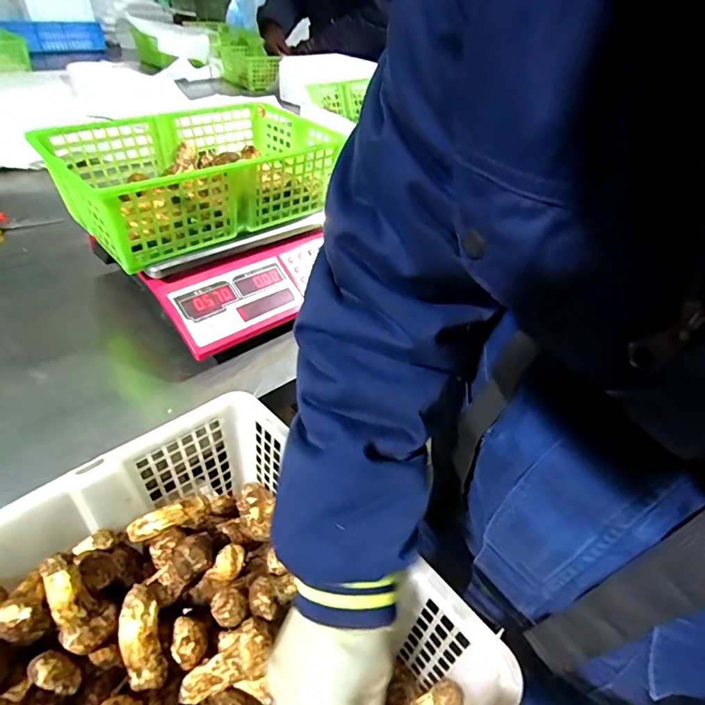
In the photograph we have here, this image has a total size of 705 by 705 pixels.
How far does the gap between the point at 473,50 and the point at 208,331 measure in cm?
43.3

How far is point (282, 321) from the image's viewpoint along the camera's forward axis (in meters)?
0.60

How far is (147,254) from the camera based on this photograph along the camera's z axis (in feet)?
1.68

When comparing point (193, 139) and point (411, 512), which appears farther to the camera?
point (193, 139)

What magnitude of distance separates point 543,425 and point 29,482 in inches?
17.52

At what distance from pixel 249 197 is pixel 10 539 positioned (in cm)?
42.3

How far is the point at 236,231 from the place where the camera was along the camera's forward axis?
23.10 inches

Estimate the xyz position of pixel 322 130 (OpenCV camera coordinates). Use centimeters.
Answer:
(-4.2, -31.7, 65.2)

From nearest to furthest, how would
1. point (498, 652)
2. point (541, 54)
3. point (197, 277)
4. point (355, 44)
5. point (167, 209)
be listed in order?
point (541, 54)
point (498, 652)
point (167, 209)
point (197, 277)
point (355, 44)

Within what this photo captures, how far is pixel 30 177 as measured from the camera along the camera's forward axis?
33.78 inches

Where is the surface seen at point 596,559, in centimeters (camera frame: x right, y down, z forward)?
(15.1, 12.8, 28.3)

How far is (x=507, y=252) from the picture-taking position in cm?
20.6

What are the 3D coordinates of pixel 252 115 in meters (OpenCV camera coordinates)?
(-0.154, -0.364, 0.700)

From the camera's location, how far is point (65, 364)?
1.765ft

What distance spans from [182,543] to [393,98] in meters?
0.39

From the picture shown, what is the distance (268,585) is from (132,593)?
11.3 centimetres

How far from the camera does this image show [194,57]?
5.065 ft

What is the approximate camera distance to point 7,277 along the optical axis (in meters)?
0.65

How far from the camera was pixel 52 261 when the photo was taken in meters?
0.70

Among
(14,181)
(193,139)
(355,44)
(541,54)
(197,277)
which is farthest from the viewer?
(355,44)

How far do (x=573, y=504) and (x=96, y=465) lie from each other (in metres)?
0.38

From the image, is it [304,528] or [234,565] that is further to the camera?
[234,565]

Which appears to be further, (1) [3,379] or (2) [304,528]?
(1) [3,379]
